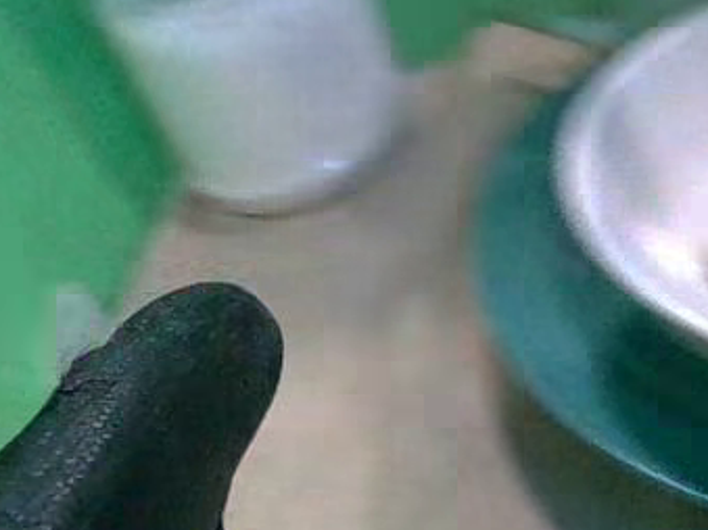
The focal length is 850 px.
Q: What's the depth of the point at x=268, y=389 in this frame?
1) 0.097 m
2) 0.067 m
A: 1
Q: Please determine whether the point at x=594, y=238 is closer to the camera than the point at x=498, y=330.
1) Yes
2) No
A: 1
Q: Guess how far the point at x=439, y=101 is from the lens.
1) 0.374 m
2) 0.084 m
3) 0.227 m
4) 0.138 m
A: 1
Q: Is it the point at x=481, y=249 or the point at x=63, y=69 that's closer to the camera?
1) the point at x=63, y=69
2) the point at x=481, y=249
A: 2
Q: Find the distance between the point at x=416, y=487 and the camera.
1) 0.232 m
2) 0.143 m
3) 0.088 m
A: 1
Q: What is the distance between the point at x=439, y=101 and the point at x=268, y=389, measured point to point?
1) 0.485 m
2) 0.294 m
A: 2
